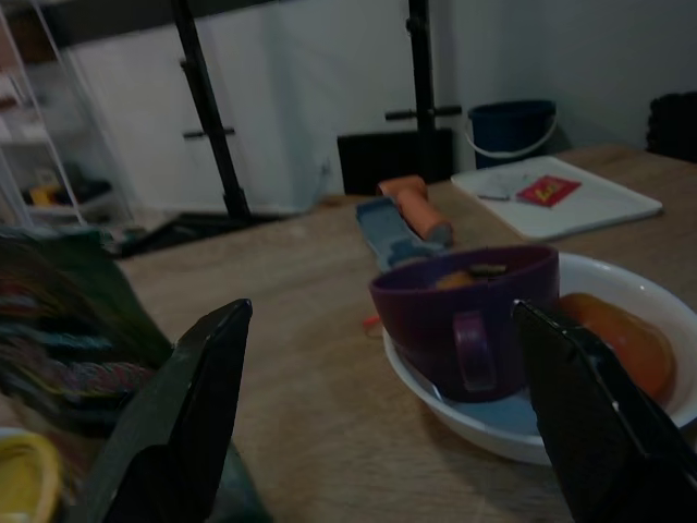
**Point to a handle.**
<471, 350>

